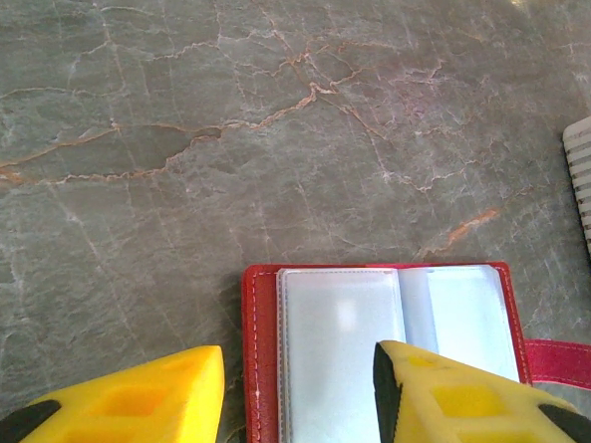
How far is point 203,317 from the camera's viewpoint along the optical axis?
0.129 m

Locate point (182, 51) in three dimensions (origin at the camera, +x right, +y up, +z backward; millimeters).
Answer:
(-43, 64, -146)

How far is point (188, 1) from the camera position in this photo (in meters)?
0.153

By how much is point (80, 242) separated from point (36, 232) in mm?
11

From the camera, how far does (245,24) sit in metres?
0.165

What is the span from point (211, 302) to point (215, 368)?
4.3 centimetres

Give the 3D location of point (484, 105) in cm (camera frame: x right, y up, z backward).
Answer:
(12.3, 7.6, -25.3)

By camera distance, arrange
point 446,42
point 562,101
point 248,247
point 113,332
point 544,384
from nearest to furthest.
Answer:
point 113,332
point 248,247
point 544,384
point 446,42
point 562,101

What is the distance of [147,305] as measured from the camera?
120 mm

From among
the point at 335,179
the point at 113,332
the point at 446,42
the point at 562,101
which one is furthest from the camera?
the point at 562,101

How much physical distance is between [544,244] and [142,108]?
0.250 metres

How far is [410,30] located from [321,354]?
19.3 cm

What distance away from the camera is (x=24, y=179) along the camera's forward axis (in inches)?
4.35

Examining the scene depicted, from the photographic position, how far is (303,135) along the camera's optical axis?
16.8 centimetres

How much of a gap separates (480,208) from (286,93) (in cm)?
13.2

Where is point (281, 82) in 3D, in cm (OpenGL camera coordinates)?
(-0.6, 6.0, -16.8)

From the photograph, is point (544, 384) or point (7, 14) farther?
point (544, 384)

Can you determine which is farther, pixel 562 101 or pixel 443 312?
pixel 562 101

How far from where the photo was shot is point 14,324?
4.02 inches

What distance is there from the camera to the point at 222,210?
0.141 meters

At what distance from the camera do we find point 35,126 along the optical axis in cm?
11.5

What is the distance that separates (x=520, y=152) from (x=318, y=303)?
0.673 feet

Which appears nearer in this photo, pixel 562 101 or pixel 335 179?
pixel 335 179
